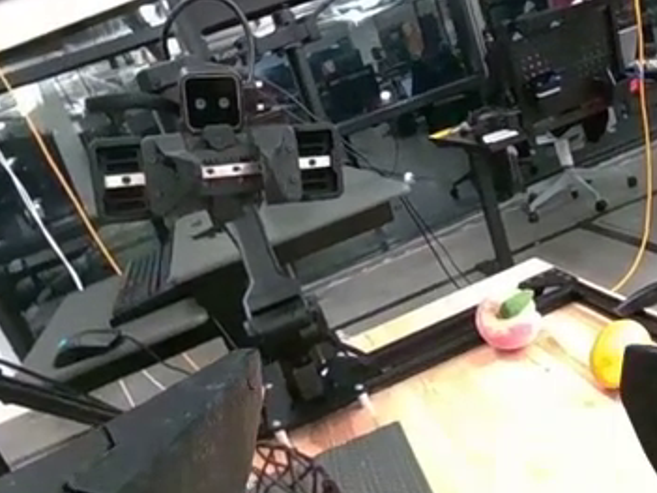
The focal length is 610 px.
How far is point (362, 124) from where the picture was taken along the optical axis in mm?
4011

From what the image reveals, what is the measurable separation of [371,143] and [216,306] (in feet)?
10.235

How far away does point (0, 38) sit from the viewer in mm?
3460

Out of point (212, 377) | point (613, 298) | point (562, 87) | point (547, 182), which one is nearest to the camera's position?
point (212, 377)

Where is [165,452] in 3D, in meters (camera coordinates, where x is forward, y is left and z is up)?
(0.072, 0.019, -0.024)

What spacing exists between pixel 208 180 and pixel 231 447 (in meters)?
0.392

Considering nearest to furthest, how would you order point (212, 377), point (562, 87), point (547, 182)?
point (212, 377) → point (562, 87) → point (547, 182)

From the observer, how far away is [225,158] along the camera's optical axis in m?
0.477

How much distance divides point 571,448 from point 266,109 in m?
0.405

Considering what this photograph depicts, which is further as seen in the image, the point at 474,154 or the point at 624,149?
the point at 624,149

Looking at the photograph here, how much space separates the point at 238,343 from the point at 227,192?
2.259 ft

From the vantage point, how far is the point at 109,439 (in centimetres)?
7.5

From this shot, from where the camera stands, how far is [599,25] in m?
2.300

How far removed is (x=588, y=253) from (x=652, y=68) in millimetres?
919

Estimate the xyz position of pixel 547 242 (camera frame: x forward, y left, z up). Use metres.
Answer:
(3.248, -1.212, 0.021)

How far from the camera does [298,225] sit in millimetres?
1146

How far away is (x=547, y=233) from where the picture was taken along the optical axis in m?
3.361

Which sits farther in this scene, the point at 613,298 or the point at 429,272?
the point at 429,272

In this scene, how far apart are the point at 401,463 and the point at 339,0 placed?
3.600 m

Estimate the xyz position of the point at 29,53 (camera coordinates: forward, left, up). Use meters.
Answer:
(3.520, 1.636, 1.058)

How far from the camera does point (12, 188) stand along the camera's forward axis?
11.922 feet

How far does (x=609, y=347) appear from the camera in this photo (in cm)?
57.2
